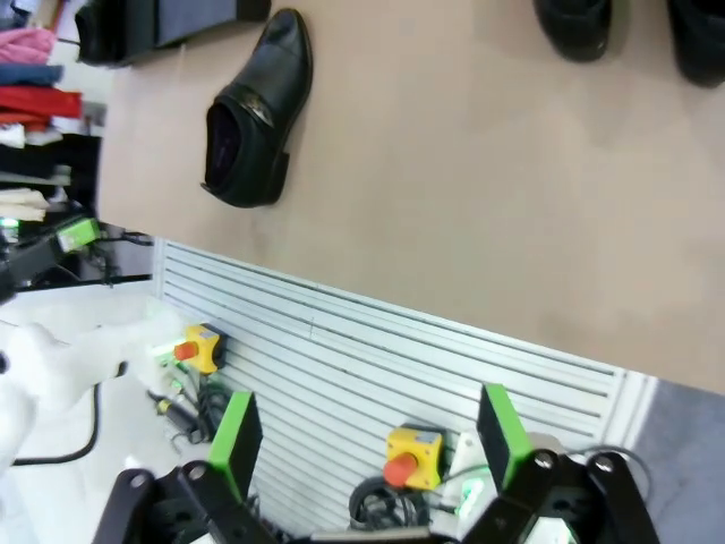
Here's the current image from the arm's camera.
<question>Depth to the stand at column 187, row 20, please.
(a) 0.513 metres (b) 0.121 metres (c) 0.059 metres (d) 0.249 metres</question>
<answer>(a)</answer>
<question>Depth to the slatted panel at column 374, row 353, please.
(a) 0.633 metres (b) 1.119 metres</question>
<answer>(a)</answer>
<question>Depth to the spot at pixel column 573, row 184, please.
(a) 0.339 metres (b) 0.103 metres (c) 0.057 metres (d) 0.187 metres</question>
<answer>(a)</answer>
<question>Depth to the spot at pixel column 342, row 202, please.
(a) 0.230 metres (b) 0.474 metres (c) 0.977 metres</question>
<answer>(b)</answer>
